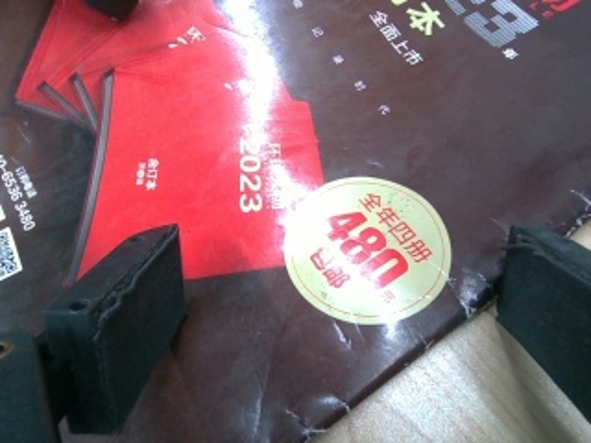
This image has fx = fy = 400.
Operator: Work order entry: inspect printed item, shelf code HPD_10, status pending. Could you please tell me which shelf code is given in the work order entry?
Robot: HPD_10
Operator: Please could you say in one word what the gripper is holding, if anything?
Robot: Nothing
Operator: What is the distance between the camera and the spot at (274, 85), in cm? No need to be exact. Leave out the unit.
Robot: 14
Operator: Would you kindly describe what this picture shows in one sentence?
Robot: Black gripper fingers are spread over a glossy dark brown printed cover with red booklets, Chinese text and a round yellow price label, lying on a light wood-like surface.
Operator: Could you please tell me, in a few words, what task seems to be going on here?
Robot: Possibly reaching for a printed magazine
